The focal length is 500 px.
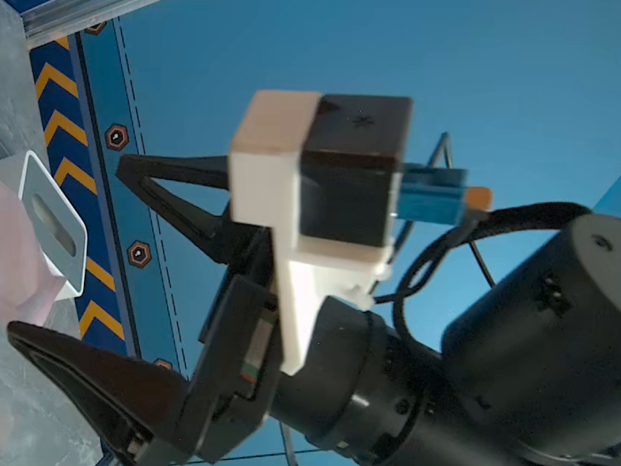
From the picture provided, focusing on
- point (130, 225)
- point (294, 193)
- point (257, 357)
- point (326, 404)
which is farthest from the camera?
point (130, 225)

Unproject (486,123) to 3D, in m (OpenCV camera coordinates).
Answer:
(0.230, -0.143, 0.852)

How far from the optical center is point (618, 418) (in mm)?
188

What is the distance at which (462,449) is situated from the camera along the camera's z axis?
8.69 inches

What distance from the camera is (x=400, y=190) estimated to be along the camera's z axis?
0.159m

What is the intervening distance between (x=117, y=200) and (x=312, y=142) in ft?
2.511

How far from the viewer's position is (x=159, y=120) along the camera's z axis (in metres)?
0.837

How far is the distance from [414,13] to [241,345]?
0.767 metres

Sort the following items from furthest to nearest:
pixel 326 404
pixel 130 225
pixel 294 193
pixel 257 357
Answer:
pixel 130 225, pixel 326 404, pixel 257 357, pixel 294 193

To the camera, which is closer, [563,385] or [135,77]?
[563,385]

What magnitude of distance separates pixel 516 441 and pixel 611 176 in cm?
73.2

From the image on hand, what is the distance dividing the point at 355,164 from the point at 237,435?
0.337 ft

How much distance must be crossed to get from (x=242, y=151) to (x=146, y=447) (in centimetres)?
10.5

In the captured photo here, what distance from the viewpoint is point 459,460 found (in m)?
0.221

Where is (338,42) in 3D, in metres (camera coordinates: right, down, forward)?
(0.030, -0.274, 0.849)

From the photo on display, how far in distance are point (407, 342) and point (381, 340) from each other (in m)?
0.014

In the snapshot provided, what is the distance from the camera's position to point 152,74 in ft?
2.748

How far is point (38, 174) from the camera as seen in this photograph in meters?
0.592

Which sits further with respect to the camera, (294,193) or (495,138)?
(495,138)

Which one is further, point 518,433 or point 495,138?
point 495,138

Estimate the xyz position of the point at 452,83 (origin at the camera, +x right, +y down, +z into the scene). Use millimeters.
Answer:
(187, -201, 852)

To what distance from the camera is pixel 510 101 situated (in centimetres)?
85.3

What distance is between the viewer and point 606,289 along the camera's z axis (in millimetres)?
180
